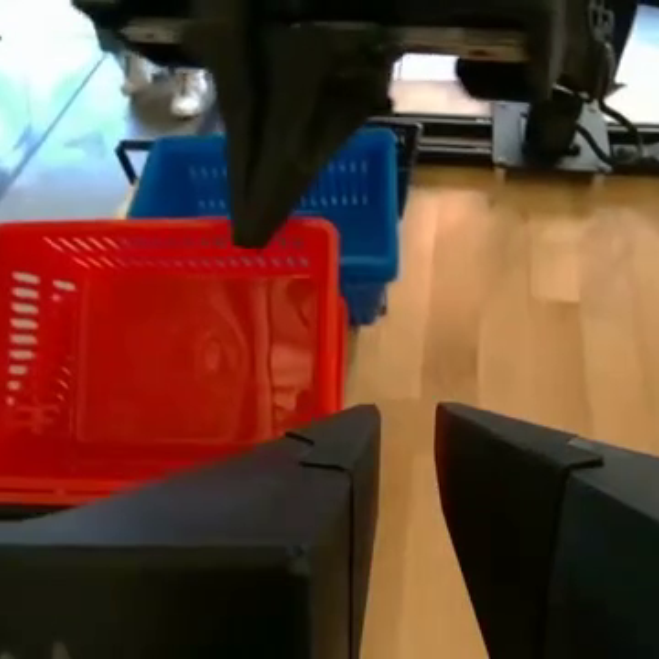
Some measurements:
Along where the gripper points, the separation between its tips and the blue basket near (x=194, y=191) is 16.1 in.
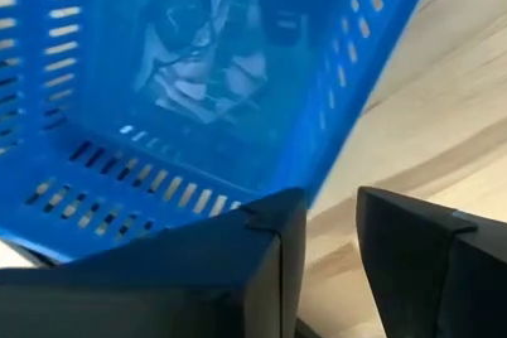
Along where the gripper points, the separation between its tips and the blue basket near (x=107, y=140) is 2.8 in.
